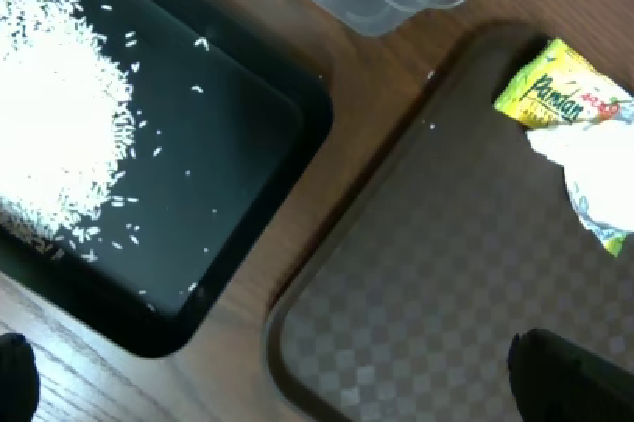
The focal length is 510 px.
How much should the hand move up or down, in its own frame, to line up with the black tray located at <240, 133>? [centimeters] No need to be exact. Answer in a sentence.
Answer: The TCP, moving up or down in gripper coordinates to center on the black tray located at <240, 133>, needs to go 4 centimeters down.
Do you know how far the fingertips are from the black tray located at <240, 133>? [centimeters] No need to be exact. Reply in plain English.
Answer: Straight-line range from the fingertips to the black tray located at <240, 133>: 24 centimeters.
